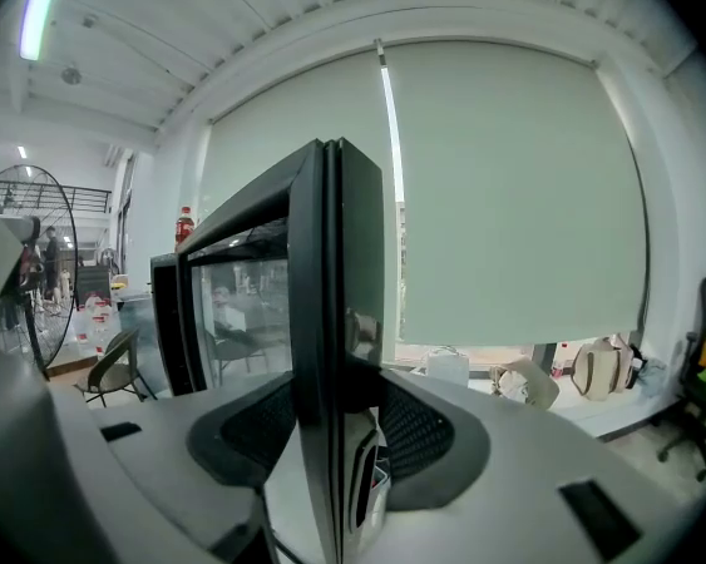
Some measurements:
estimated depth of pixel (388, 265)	93.9 centimetres.
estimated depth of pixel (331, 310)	8.7 centimetres.
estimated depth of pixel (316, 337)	8.7 centimetres.
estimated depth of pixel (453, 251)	83.6 centimetres.
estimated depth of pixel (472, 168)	76.4 centimetres.
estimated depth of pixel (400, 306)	93.3 centimetres.
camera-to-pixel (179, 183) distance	119.7 centimetres.
